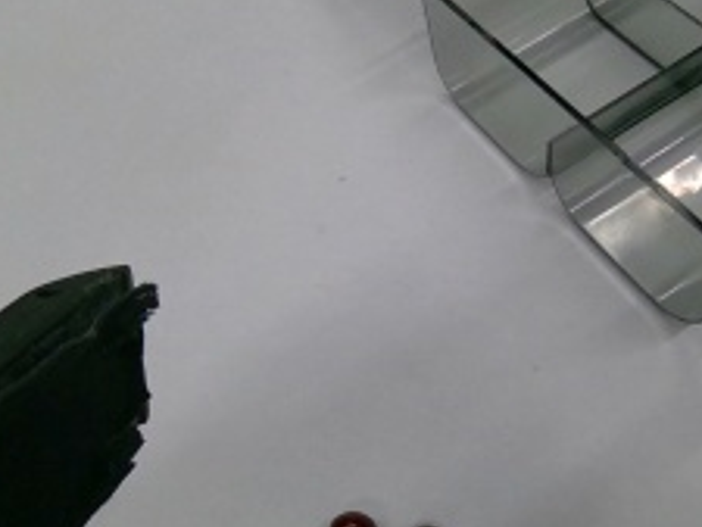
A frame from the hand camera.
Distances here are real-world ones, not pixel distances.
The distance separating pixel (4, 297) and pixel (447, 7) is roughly 17 centimetres.
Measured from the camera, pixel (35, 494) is 7 centimetres away.
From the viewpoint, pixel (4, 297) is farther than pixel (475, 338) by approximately 5 centimetres.
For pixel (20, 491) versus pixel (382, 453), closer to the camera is pixel (20, 491).
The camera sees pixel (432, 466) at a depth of 17 centimetres.
